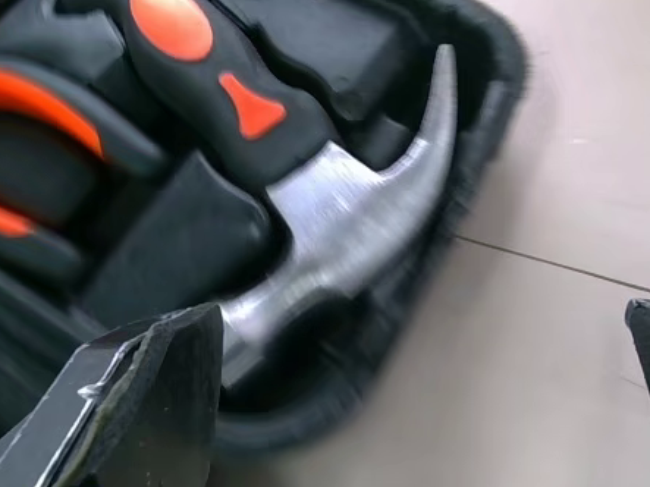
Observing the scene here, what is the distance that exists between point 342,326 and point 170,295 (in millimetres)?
40

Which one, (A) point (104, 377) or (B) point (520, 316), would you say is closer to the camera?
(A) point (104, 377)

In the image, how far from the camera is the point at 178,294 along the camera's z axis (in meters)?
0.134

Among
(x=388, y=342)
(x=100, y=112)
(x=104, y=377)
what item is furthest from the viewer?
(x=100, y=112)

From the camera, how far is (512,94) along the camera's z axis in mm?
142

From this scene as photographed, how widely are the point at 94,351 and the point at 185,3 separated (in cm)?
11.3

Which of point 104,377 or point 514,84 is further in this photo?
point 514,84

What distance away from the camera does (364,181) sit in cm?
13.4

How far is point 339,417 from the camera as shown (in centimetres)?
11.9

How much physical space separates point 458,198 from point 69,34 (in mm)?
113

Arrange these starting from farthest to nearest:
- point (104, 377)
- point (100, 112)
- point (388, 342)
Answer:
point (100, 112)
point (388, 342)
point (104, 377)

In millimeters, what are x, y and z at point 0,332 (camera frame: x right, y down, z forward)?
(-76, 21, 139)

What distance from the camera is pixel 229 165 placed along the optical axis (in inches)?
5.59

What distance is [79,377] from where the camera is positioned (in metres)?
0.067

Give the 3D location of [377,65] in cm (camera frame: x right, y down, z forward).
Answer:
(1.4, -4.5, 14.9)

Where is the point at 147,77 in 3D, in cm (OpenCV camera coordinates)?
(-4.5, -4.2, 15.2)

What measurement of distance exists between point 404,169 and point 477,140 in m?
0.020

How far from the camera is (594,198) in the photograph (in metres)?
0.147

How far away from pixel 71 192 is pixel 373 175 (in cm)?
7.6

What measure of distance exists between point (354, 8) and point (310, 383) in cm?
10.0

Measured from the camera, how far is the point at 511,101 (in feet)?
0.464

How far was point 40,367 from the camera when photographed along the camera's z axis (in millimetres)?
134
